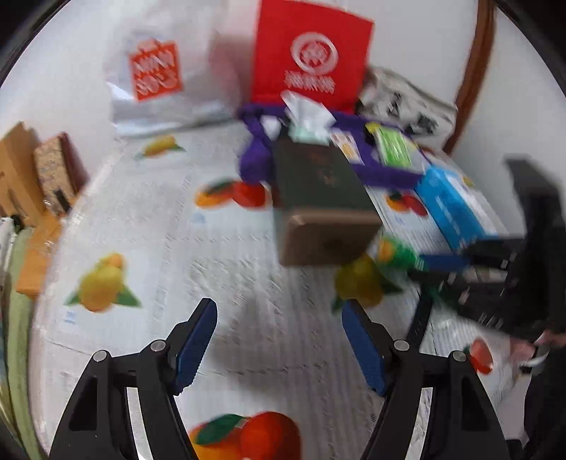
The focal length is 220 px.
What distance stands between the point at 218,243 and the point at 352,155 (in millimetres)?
244

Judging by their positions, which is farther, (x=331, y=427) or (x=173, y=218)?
(x=173, y=218)

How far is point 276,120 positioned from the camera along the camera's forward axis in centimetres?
28.0

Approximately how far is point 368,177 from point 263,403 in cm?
28.2

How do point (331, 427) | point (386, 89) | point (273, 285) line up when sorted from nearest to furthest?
point (331, 427) → point (273, 285) → point (386, 89)

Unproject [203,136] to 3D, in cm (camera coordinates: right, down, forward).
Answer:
(-12.8, -18.4, 31.7)

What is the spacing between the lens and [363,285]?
190 mm

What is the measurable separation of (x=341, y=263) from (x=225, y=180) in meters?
0.17

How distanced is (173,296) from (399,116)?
55.7 cm

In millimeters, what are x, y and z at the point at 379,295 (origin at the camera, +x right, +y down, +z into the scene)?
(94, 47, 186)

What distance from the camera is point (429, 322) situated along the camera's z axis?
0.565ft

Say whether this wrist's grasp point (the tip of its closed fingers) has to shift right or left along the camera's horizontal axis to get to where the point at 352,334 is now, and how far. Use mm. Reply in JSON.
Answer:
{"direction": "right", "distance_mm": 36}

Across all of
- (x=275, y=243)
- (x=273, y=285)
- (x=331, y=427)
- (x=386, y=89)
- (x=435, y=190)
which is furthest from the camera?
(x=386, y=89)

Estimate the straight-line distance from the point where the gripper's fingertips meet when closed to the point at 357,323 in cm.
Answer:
5.3

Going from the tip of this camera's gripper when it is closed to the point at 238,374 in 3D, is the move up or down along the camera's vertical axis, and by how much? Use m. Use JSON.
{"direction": "down", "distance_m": 0.056}

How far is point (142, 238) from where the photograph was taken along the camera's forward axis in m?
0.19

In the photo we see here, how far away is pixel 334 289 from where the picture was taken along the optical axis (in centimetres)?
18.5

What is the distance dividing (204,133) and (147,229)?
0.22 metres

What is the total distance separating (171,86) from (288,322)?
0.36m

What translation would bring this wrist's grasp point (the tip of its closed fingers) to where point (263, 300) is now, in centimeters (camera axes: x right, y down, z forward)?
(-1.2, 0.9, 4.0)

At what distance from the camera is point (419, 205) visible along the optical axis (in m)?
0.28

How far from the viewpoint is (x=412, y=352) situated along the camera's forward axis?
6.6cm

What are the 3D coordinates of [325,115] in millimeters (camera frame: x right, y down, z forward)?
(74, -208, 296)

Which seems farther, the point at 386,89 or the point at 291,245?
the point at 386,89

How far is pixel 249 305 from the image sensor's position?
0.543ft

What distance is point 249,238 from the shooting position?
20.5 cm
